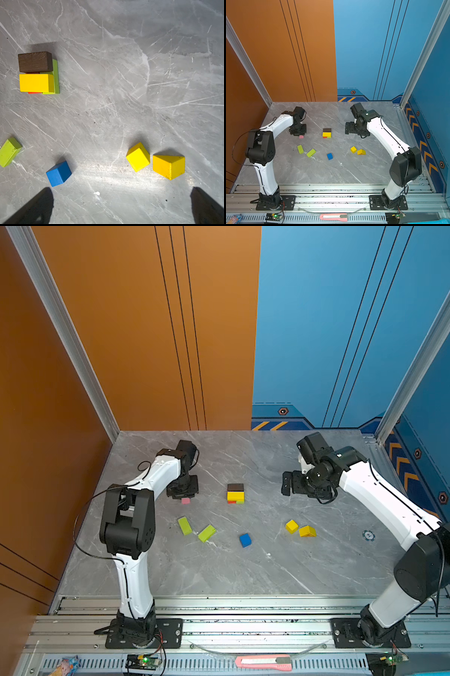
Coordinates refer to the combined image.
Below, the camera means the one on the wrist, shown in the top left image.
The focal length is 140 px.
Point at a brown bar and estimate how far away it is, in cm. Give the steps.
Location: (35, 61)
Opposite edges: (18, 64), (51, 60)
Size in the image = √((51 - 18)² + (64 - 60)²) = 33 px
Real size ≈ 6.2 cm
Distance from the camera = focal length × real size / size in the image = 140 × 6.2 / 33 = 26.3 cm
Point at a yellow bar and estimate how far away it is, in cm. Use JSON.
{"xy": [36, 82], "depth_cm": 25.1}
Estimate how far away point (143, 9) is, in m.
0.232
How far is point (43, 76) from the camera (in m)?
0.247
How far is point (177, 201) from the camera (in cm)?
25.9
